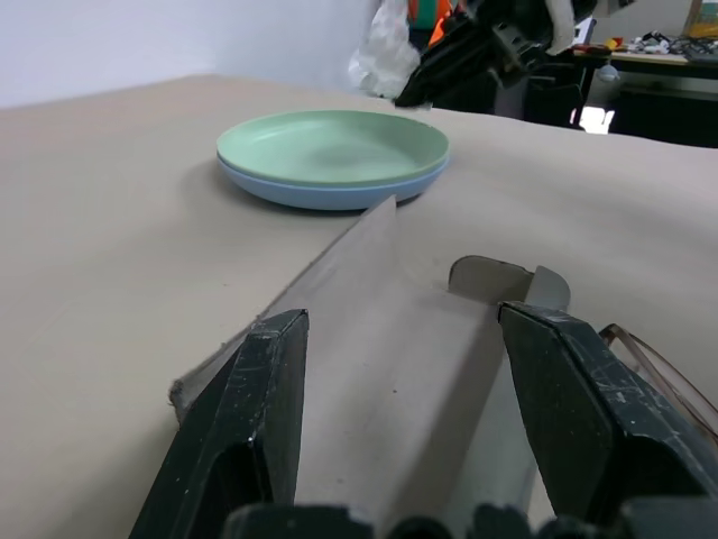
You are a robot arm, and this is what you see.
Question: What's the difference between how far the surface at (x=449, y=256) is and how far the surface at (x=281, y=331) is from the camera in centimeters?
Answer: It's 18.1 centimeters deeper.

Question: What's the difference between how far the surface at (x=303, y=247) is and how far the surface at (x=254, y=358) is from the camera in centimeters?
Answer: It's 19.1 centimeters deeper.

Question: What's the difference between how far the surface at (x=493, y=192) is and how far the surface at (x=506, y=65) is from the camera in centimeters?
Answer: It's 4.8 centimeters deeper.

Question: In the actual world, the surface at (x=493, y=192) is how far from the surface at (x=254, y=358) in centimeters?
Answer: My estimate is 30.5 centimeters.

